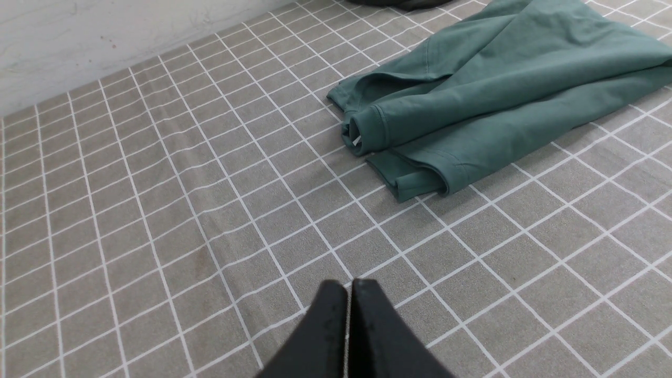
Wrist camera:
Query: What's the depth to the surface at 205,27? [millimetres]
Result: 766 millimetres
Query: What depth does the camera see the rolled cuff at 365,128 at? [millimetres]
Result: 458 millimetres
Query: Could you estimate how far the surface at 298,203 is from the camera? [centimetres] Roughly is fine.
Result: 47 centimetres
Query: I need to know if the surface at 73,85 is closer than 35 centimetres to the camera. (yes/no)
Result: no
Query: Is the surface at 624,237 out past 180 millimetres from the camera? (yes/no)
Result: yes
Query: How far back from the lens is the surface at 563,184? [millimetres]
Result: 431 millimetres
